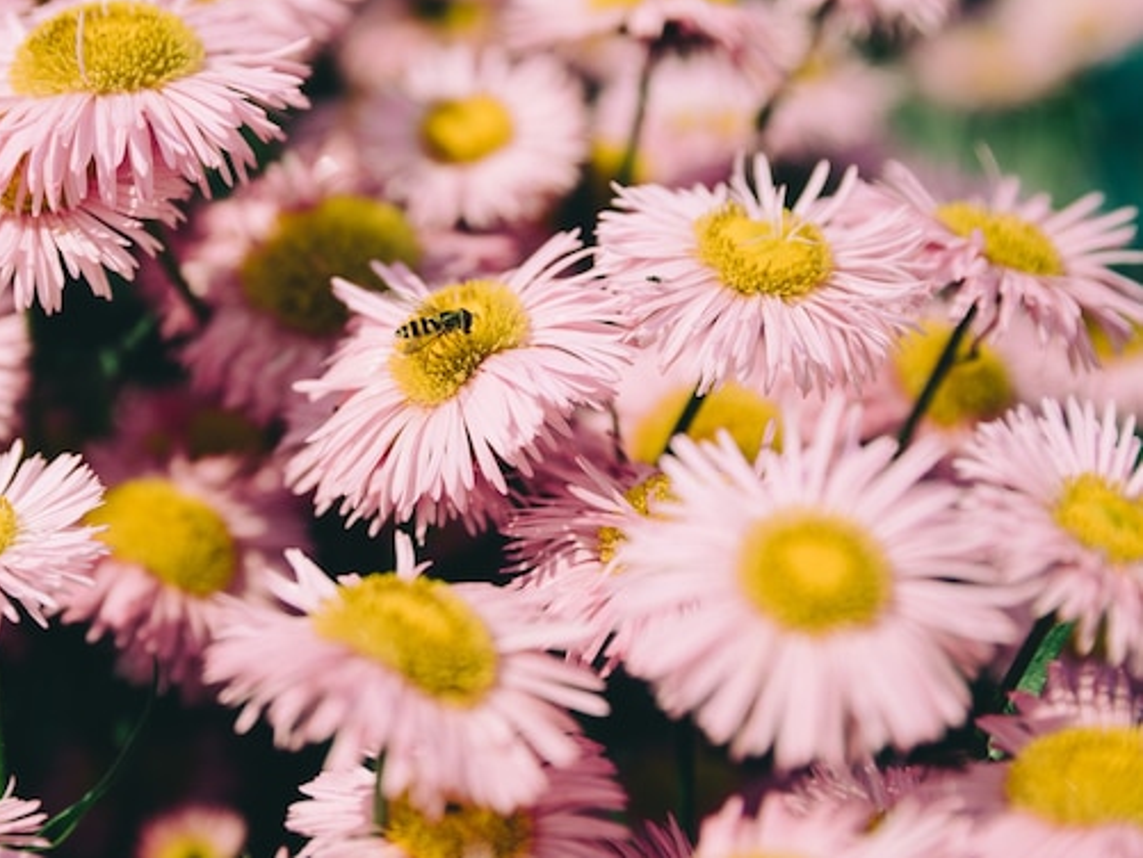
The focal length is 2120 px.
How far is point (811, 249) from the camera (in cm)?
18.1
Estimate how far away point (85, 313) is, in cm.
22.6
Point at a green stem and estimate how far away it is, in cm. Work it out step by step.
Position in the image: (934, 379)
Opposite edges: (895, 455), (973, 306)
Size in the image = sqrt((973 - 895)^2 + (455 - 306)^2) = 168 px
True size: about 1.5 cm
Depth = focal length * true size / size in the image = 2120 * 1.5 / 168 = 18.9 cm
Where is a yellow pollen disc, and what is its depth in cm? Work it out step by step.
Position in the image: (106, 51)
Opposite edges: (12, 62), (199, 39)
Size in the image = sqrt((199 - 12)^2 + (62 - 39)^2) = 188 px
True size: about 1.7 cm
Depth = focal length * true size / size in the image = 2120 * 1.7 / 188 = 19.2 cm
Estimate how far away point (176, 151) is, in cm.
18.0
